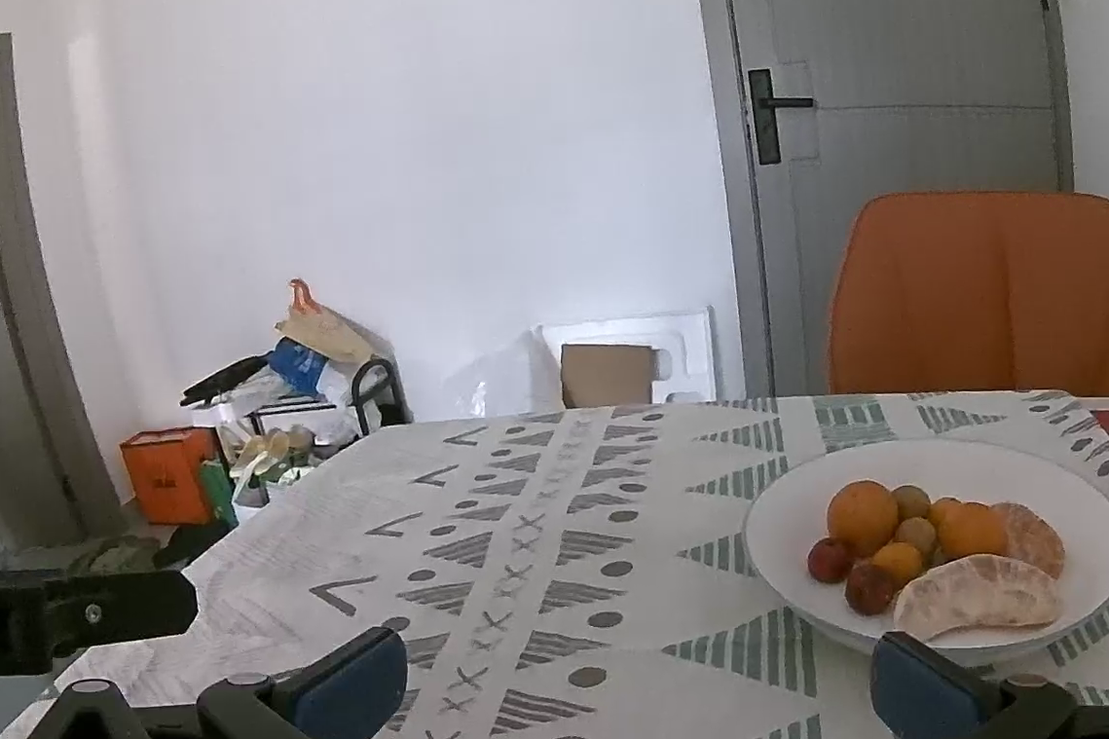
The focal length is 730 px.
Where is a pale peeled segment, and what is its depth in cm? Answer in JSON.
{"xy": [979, 589], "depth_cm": 32.3}
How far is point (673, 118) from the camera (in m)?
1.63
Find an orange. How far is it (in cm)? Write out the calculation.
Pixel: (865, 514)
Edge pixels: (834, 496), (892, 534)
Size in pixels = √((892 - 834)² + (534 - 496)²) = 69 px
True size ≈ 3.8 cm
Depth = focal length × true size / size in pixels = 730 × 3.8 / 69 = 40.2 cm
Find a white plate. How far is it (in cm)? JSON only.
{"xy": [784, 523], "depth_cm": 39.6}
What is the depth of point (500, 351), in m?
1.81
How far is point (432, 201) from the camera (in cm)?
183.2
